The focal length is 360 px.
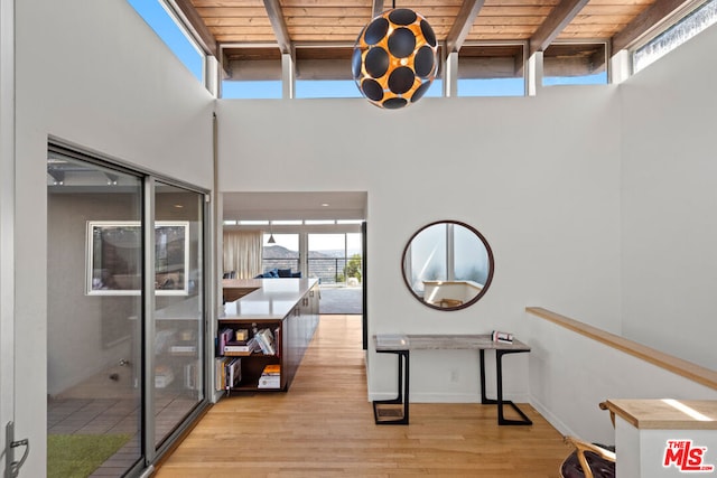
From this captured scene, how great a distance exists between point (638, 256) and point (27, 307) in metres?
4.41

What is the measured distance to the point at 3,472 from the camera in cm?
141

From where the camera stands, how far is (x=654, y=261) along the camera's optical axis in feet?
10.4

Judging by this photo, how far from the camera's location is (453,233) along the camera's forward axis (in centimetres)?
362

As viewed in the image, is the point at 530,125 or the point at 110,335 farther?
the point at 530,125

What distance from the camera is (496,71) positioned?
3.85 metres

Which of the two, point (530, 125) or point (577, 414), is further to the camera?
point (530, 125)

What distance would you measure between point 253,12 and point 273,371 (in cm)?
352

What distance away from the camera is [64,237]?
6.06ft

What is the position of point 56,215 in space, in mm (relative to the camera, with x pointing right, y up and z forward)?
(-1496, 117, 1777)

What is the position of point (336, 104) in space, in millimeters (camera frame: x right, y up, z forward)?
(-221, 1359, 3625)

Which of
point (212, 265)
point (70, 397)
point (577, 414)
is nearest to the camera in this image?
point (70, 397)

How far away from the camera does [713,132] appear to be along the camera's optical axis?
8.68 ft

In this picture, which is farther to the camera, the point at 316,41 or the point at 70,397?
the point at 316,41

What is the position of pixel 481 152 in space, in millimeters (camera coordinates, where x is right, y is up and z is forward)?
(1230, 865, 3596)

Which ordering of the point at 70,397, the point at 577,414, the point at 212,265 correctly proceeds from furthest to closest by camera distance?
the point at 212,265, the point at 577,414, the point at 70,397

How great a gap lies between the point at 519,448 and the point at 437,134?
2.83m

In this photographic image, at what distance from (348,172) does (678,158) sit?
110 inches

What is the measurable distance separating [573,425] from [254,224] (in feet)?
32.1

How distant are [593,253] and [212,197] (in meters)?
3.83

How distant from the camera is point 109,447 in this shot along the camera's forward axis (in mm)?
2223

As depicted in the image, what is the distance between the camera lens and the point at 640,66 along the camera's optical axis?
11.8 feet

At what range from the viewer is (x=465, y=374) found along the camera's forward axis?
359 cm
